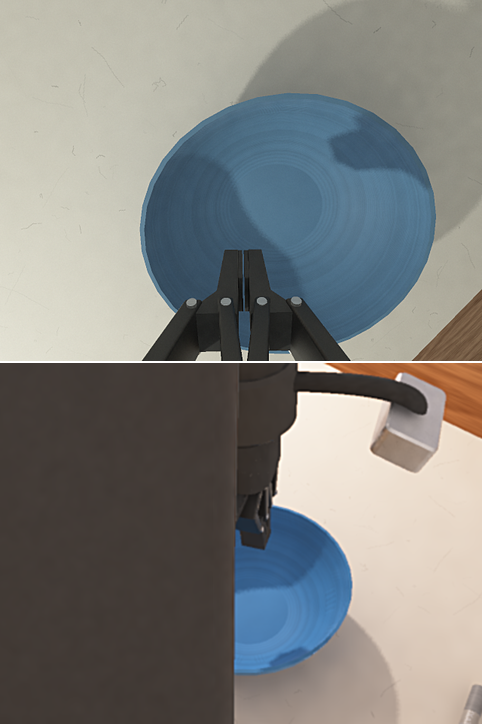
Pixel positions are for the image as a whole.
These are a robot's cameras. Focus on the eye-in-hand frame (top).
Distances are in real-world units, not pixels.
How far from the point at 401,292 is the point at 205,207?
0.16 metres

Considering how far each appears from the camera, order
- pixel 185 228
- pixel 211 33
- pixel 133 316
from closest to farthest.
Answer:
pixel 211 33 < pixel 185 228 < pixel 133 316

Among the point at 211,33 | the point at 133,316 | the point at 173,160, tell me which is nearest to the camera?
the point at 173,160

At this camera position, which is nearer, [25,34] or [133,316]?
[25,34]

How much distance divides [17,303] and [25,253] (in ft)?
0.21

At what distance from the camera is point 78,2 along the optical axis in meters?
0.20

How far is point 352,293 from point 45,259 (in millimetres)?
281

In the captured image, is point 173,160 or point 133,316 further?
point 133,316

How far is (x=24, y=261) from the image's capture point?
0.27m

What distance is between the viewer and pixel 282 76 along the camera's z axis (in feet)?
0.70

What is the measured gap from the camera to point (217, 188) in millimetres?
235

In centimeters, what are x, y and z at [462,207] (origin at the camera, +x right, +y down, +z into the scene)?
(19.6, 2.4, 24.9)

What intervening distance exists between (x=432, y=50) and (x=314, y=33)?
0.09 meters

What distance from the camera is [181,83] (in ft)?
0.71

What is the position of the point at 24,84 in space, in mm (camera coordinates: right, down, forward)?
(-166, -74, 216)

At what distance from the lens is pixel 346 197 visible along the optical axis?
0.23 m

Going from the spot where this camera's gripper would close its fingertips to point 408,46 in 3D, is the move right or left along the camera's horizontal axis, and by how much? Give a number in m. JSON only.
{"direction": "right", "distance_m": 0.122}

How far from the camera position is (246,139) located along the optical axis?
0.21 m

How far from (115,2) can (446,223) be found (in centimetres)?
32.5

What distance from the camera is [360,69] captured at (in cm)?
21.2

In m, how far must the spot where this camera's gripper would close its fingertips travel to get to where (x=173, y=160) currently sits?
0.08

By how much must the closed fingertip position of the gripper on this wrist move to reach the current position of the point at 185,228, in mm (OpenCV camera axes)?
(-47, -13, 58)

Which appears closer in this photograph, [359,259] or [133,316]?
[359,259]

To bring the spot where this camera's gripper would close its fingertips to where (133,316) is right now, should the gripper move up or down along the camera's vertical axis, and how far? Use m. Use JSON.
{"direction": "down", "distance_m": 0.090}

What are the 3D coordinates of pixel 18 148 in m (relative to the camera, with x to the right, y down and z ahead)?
(-0.184, -0.026, 0.232)

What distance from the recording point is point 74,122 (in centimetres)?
22.5

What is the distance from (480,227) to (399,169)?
0.14 metres
